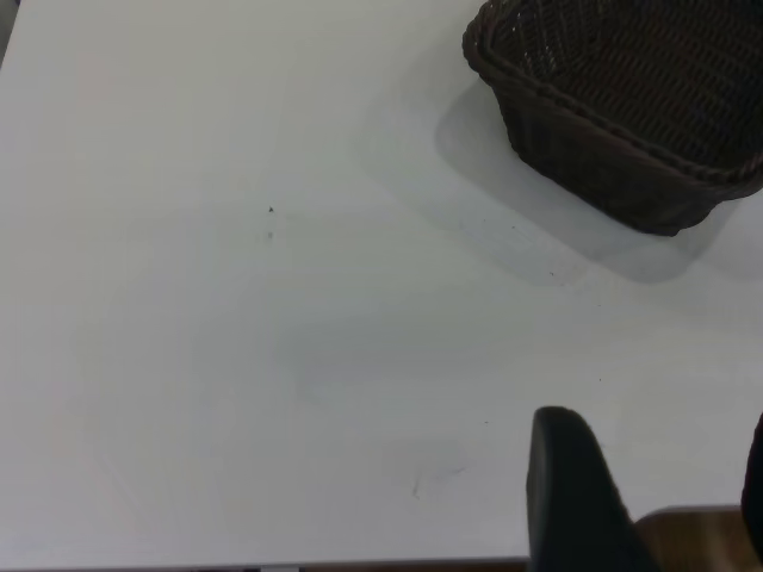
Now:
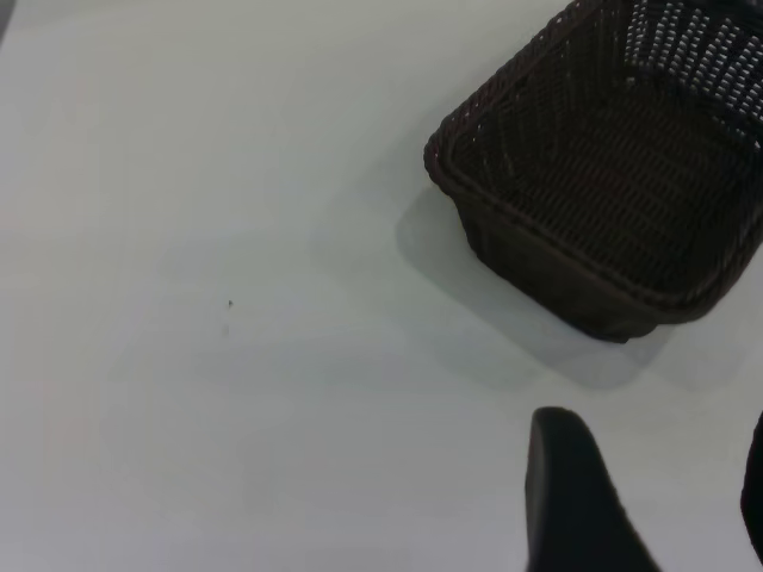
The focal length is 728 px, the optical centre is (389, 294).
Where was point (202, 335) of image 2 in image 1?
[246, 240]
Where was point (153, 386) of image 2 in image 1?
[201, 290]
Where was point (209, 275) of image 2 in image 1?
[250, 183]
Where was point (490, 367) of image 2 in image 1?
[535, 264]
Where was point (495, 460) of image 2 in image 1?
[542, 353]
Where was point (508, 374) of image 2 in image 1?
[554, 270]
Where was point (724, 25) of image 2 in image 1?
out of view
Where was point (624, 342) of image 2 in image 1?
[673, 235]
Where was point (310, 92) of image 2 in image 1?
out of view
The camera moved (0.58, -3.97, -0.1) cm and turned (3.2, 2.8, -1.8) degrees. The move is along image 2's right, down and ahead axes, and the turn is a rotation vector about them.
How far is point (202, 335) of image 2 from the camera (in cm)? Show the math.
Same point in image 1: (246, 240)
Lens distortion: small
With the camera's turn undone = (246, 240) rotated by (-3.2, -2.8, 1.8) degrees = (210, 275)
Shift in y = 275 - 335 = -60 px
Pixels from centre = 275 - 294 = -19 px
Depth = (focal length × move down - pixels from centre × move ahead) / shift = (728 × (-3.97) - (-19) × (-0.1)) / (-60) = (-2890.16 - 1.9) / (-60) = -2892.06 / (-60) = 48.2 cm
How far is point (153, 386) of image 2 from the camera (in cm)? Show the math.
Same point in image 1: (201, 290)
Lens distortion: small
With the camera's turn undone = (201, 290) rotated by (-3.2, -2.8, 1.8) degrees = (162, 324)
Shift in y = 324 - 386 = -62 px
Pixels from centre = 324 - 294 = 30 px
Depth = (focal length × move down - pixels from centre × move ahead) / shift = (728 × (-3.97) - 30 × (-0.1)) / (-62) = (-2890.16 - (-3)) / (-62) = -2887.16 / (-62) = 46.6 cm
